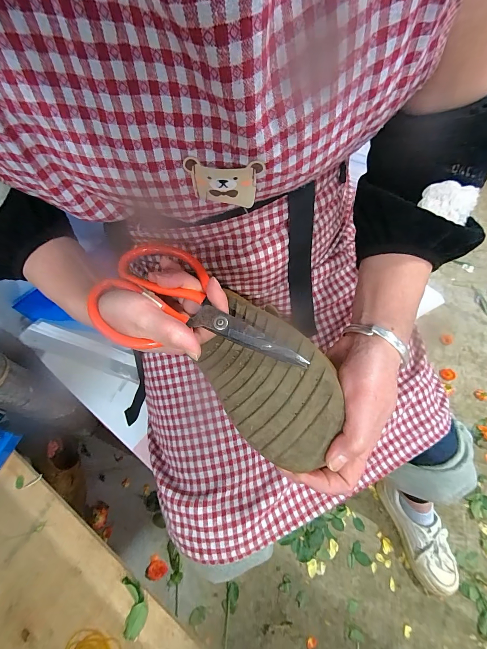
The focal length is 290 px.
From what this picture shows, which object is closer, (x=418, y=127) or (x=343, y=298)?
(x=418, y=127)

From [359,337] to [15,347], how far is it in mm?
591

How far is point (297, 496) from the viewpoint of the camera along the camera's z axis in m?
0.349

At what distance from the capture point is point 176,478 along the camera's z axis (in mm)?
344

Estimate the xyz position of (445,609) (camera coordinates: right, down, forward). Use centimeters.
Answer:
(45.7, 64.8, 69.8)

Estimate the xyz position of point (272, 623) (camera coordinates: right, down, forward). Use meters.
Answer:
(0.060, 0.648, 0.643)

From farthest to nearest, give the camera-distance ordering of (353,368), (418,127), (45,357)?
(45,357) > (418,127) > (353,368)

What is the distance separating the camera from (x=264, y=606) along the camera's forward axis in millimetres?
662

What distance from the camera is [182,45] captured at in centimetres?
11.6

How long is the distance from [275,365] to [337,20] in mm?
201

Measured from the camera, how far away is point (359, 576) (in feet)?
2.315

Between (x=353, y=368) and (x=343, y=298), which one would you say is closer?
(x=353, y=368)

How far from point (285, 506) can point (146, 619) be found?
279mm

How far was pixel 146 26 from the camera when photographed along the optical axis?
0.115 meters

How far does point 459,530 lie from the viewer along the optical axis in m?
0.782

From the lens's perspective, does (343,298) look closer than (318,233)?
No

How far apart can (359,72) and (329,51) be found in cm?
2.4

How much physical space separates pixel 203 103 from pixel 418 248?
197 mm

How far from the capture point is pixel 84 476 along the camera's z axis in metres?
0.721

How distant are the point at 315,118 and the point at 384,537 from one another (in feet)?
3.019

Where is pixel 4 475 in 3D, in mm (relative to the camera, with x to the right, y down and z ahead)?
(-401, 252, 464)

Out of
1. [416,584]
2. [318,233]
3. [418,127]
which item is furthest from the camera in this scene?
[416,584]

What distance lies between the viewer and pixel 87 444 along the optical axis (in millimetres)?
764
